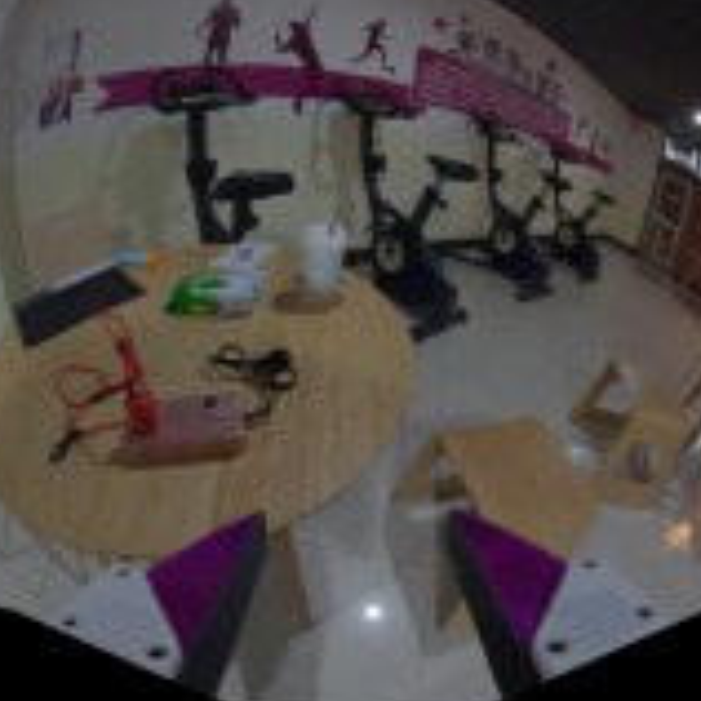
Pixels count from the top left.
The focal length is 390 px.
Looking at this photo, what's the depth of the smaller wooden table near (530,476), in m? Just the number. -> 0.88
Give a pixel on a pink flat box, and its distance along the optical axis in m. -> (184,423), 0.45m
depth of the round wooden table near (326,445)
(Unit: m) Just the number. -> 0.49
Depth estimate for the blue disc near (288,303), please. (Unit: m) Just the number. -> no blue disc in this image
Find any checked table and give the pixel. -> not in view
